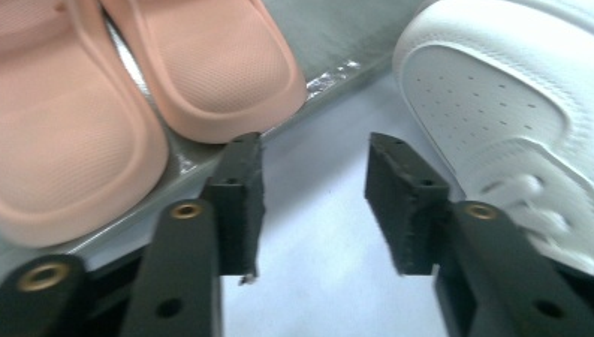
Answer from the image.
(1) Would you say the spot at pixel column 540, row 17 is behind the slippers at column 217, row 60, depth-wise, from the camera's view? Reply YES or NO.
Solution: NO.
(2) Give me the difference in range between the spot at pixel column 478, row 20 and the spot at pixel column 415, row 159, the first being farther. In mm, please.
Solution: 28mm.
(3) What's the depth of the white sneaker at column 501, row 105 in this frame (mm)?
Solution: 122mm.
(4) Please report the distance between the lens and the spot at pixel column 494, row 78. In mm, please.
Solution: 120mm.
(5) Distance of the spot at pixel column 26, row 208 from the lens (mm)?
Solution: 139mm.
